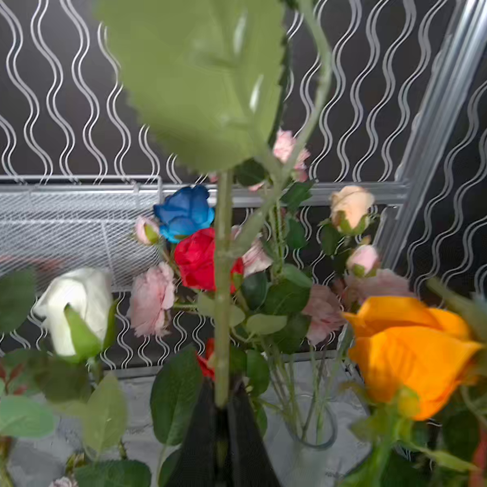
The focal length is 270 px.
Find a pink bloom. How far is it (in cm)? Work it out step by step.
Location: (151, 300)
Edge pixels: (131, 296), (173, 302)
Apparent size = sqrt((173 - 131)^2 + (302 - 296)^2) = 42 px
Actual size: about 4.3 cm
Distance from the camera = focal length * actual size / apparent size = 270 * 4.3 / 42 = 27.6 cm
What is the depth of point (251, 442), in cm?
6.4
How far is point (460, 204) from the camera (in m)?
0.41
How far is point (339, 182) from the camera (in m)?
0.49
